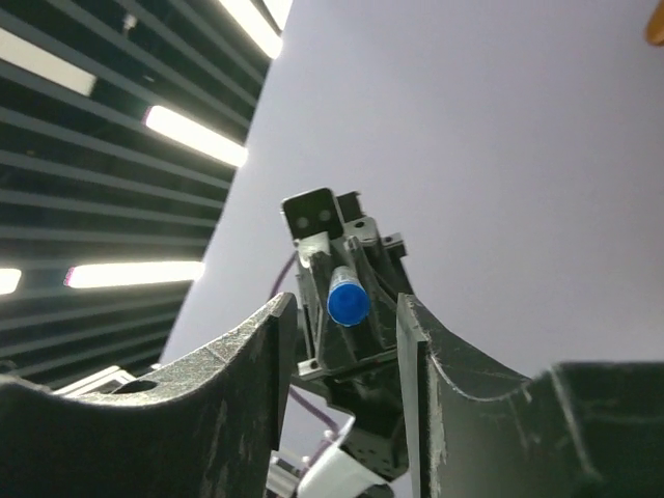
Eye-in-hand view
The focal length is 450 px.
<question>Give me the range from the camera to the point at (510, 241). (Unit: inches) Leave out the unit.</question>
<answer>28.5</answer>
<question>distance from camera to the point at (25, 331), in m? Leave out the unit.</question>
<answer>2.476</answer>
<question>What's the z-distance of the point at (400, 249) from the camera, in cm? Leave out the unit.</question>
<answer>32.1</answer>
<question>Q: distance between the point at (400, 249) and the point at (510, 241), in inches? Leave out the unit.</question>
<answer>18.6</answer>
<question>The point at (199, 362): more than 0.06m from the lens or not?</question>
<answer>yes</answer>
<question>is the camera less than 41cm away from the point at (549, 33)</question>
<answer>no</answer>
